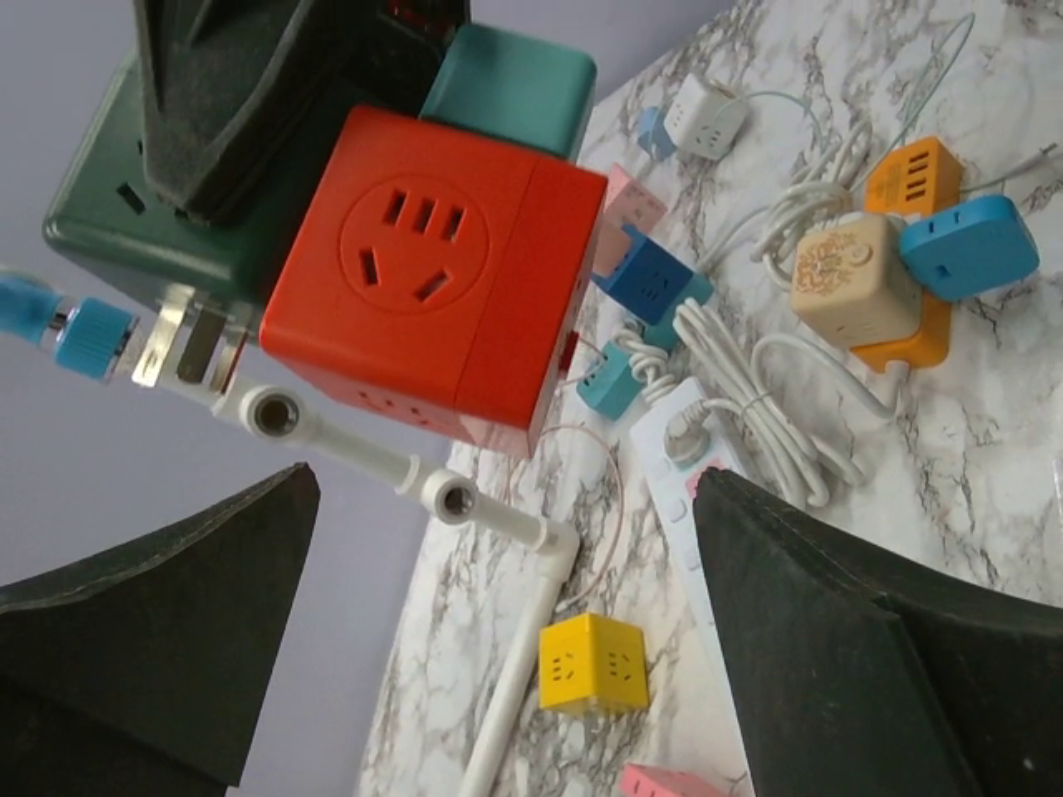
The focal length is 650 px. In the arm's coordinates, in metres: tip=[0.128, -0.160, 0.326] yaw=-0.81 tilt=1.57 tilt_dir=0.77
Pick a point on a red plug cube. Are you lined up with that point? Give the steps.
Red plug cube: at (435, 274)
Where the gripper would land if lowered straight down: (1044, 713)
Error right in the picture ≈ 0.022 m (as if seen from straight overhead; perspective puts the point's pixel left of the landing spot)
Error up in the picture ≈ 0.027 m
Picture right, in the arm's axes = (cos(yaw), sin(yaw)) = (cos(-0.81), sin(-0.81)) = (0.689, -0.724)
Picture up, in the arm's axes = (-sin(yaw), cos(yaw)) = (0.724, 0.689)
Move = error right × picture right + error up × picture up = 0.022 × (0.689, -0.724) + 0.027 × (0.724, 0.689) = (0.035, 0.003) m
Goal = tip + move = (0.128, -0.160) + (0.035, 0.003) = (0.163, -0.157) m
Length of the move = √(0.035² + 0.003²) = 0.035 m
Lined up (within 0.02 m)? 0.035 ≥ 0.02, so no
